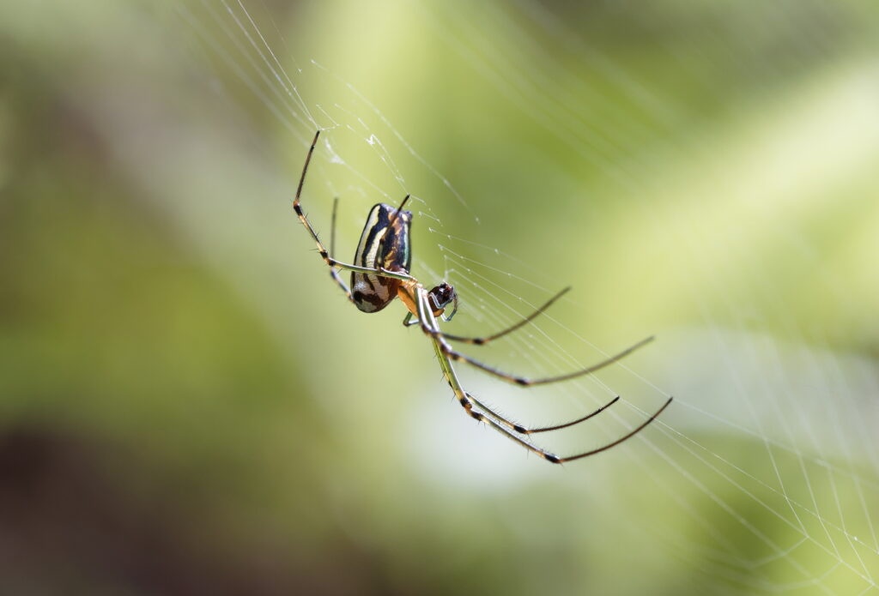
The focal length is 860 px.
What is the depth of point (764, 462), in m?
0.05
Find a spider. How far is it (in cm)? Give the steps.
Location: (433, 304)
Opposite edges: (298, 195), (607, 448)
Size in the image = √((607 - 298)² + (448 - 195)²) = 399 px
Physical size ≈ 2.2 cm
Depth = focal length · physical size / size in the image = 860 · 2.2 / 399 = 4.7 cm
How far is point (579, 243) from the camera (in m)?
0.06
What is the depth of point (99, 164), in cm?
6.2
